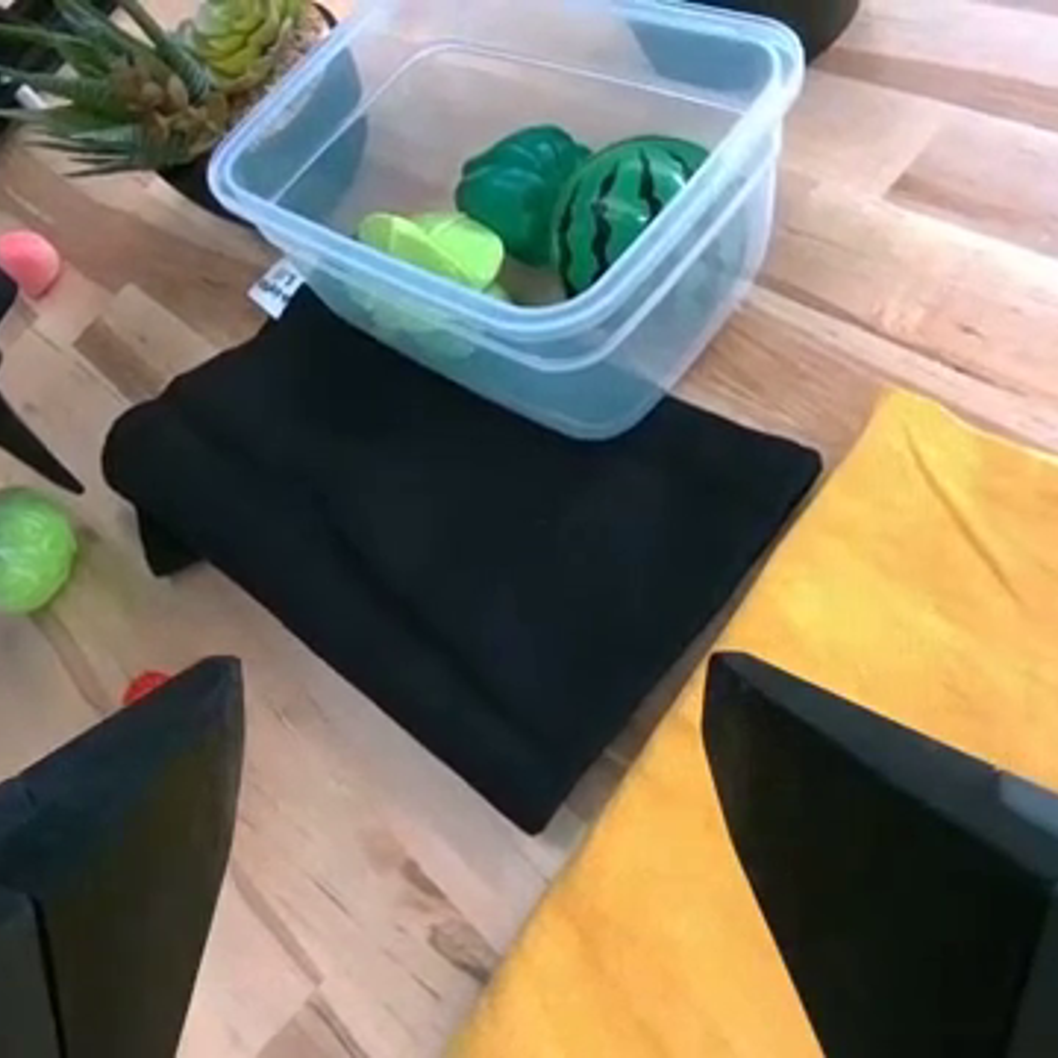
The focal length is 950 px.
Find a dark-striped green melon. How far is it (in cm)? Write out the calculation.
Position in the image: (627, 180)
Edges: (555, 257), (673, 138)
Apparent size = sqrt((673 - 555)**2 + (257 - 138)**2) = 168 px
True size ~ 5.1 cm
Distance = focal length * true size / apparent size = 950 * 5.1 / 168 = 28.8 cm
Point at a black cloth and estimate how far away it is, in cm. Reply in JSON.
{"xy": [498, 562], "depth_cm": 31.2}
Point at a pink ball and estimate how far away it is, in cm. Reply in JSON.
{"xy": [39, 263], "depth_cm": 50.8}
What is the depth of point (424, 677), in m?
0.302
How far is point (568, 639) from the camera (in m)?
0.290
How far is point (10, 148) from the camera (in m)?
0.602
